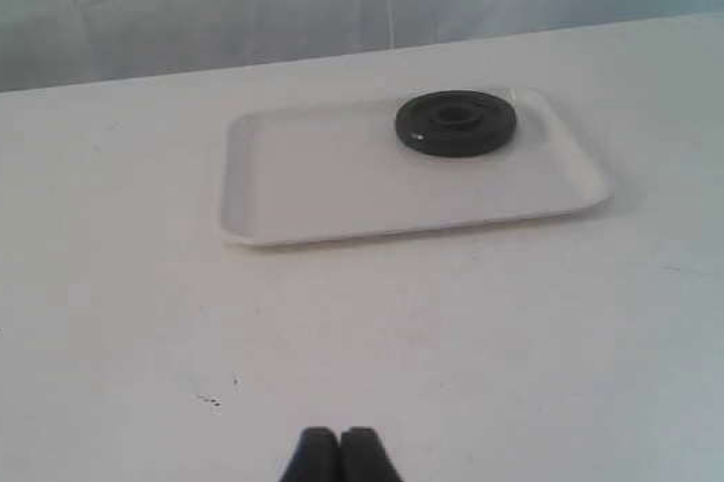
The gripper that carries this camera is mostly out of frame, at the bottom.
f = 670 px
How far the fingers are from the tray @ (331, 178)? -> 38.5 centimetres
